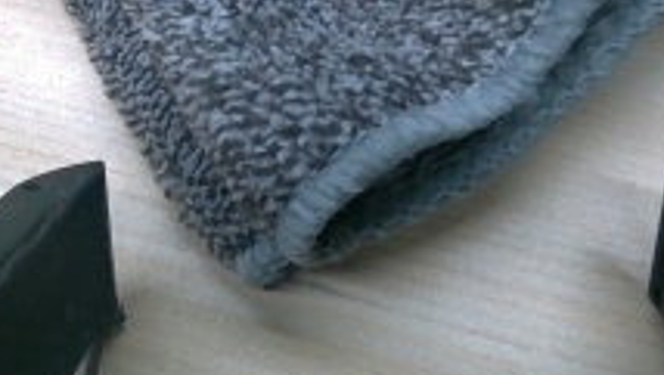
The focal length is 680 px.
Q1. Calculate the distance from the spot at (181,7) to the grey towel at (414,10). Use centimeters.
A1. About 3.3 cm.

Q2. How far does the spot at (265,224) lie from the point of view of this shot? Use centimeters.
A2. About 8.0 cm.

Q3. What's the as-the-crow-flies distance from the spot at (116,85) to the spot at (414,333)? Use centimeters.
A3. About 5.7 cm.

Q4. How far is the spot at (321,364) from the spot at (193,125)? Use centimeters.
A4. About 3.9 cm.

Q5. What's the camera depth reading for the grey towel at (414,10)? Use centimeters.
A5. About 9.7 cm.

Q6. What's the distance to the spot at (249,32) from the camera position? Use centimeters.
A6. About 9.1 cm.

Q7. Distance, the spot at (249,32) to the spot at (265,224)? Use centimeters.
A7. About 2.8 cm.

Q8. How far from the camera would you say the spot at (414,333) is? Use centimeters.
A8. About 10.1 cm.

